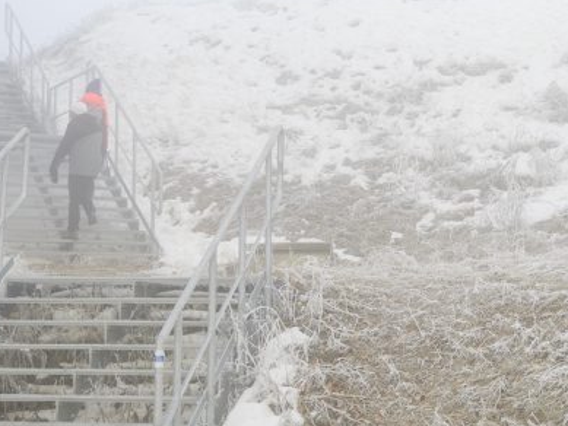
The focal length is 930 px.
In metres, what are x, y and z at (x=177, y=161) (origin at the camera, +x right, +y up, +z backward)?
(-1.73, 0.88, -15.75)

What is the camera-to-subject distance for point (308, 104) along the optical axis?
656 inches

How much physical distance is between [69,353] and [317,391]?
218 cm

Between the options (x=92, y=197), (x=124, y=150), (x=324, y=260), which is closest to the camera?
(x=324, y=260)

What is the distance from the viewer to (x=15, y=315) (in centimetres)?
865

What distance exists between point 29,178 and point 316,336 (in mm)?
8329

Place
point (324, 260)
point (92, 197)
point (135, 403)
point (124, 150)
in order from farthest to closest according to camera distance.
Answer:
1. point (124, 150)
2. point (92, 197)
3. point (324, 260)
4. point (135, 403)

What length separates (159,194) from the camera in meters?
14.6

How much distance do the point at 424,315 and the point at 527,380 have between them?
4.83ft

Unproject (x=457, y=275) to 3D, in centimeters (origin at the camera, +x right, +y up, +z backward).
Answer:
(165, -59, -872)

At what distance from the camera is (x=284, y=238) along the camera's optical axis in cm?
1250

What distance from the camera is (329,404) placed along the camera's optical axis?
7.16 metres

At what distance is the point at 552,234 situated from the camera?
11331 mm

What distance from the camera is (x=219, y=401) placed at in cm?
747

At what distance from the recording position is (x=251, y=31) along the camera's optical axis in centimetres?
1954

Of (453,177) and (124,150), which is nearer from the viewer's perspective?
(453,177)

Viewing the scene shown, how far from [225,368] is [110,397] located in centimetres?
87

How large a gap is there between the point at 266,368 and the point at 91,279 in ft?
6.73

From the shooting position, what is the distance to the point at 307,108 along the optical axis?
16.5m

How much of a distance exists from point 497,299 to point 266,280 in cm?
205

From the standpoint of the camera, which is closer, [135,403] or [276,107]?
[135,403]

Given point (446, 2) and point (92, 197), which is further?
point (446, 2)

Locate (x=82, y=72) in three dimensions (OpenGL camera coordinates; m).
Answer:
(-3.70, 2.65, -17.72)
